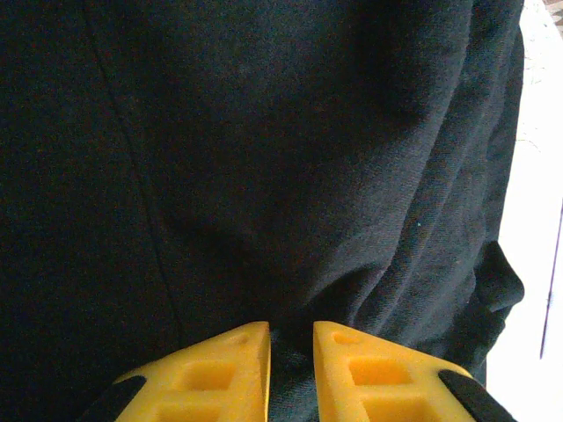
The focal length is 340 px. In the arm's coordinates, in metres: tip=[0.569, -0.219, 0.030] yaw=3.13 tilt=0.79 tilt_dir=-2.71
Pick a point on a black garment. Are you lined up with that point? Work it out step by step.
Black garment: at (222, 166)
Spot straight below the gripper: (284, 333)
Offset right in the image ≈ -0.015 m
Offset up in the image ≈ 0.047 m
Image right, in the arm's axes = (cos(yaw), sin(yaw)) = (cos(3.13), sin(3.13)) = (-1.000, 0.012)
Image up, in the arm's axes = (-sin(yaw), cos(yaw)) = (-0.012, -1.000)
Move = offset right × image right + offset up × image up = -0.015 × (-1.000, 0.012) + 0.047 × (-0.012, -1.000) = (0.014, -0.047) m
Target = tip + move = (0.569, -0.219) + (0.014, -0.047) = (0.583, -0.266) m
Distance to move = √(0.014² + (-0.047)²) = 0.049 m
Lined up (within 0.02 m)? 0.049 ≥ 0.02, so no
